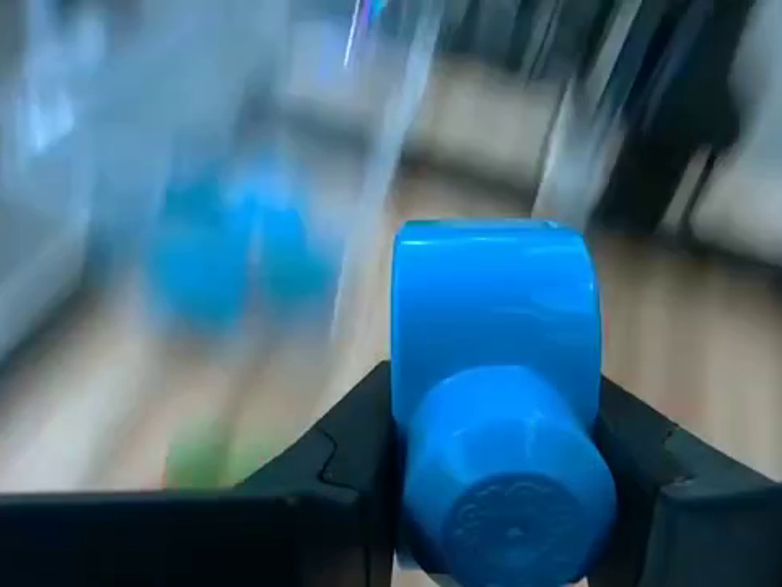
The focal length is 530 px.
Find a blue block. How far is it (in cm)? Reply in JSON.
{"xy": [496, 392], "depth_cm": 7.2}
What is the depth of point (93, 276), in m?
0.37
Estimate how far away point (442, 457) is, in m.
0.07
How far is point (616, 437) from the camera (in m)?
0.07
